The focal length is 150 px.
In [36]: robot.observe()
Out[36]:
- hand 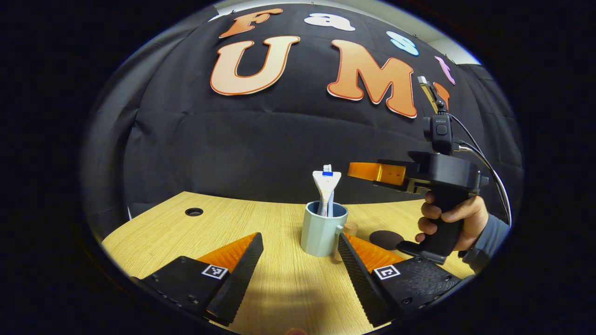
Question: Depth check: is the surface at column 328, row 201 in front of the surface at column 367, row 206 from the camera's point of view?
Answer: Yes.

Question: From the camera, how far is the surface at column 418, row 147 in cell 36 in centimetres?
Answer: 49.2 centimetres.

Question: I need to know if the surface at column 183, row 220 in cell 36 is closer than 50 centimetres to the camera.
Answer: Yes.

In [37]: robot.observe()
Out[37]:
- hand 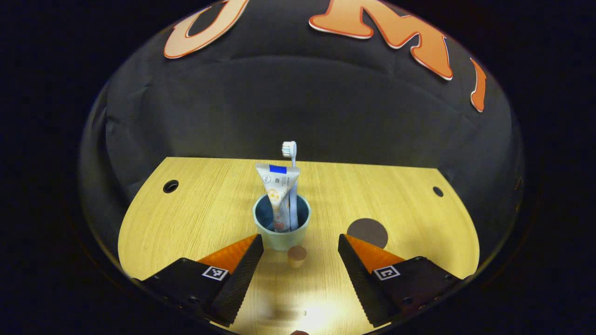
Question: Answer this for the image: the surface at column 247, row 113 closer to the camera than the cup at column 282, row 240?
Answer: No.

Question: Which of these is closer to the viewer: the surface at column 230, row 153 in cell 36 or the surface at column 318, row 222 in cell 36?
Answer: The surface at column 318, row 222 in cell 36.

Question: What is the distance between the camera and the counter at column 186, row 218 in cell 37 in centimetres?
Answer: 26.1 centimetres.

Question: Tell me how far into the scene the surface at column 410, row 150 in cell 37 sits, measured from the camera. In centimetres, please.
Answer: 40.4 centimetres.

